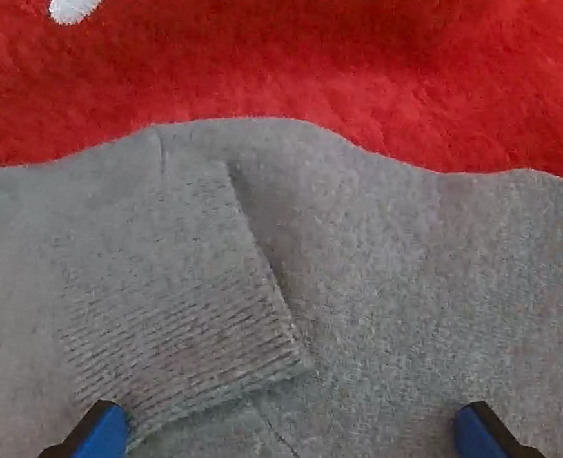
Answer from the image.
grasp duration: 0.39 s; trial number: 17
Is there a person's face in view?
No, there isn't.
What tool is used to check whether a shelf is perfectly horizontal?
A spirit level
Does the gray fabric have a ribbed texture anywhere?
Yes, it does.
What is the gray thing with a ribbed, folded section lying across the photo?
It looks like a gray knitted garment with a ribbed cuff.
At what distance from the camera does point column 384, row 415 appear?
10.5 cm or so.
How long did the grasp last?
0.39 s
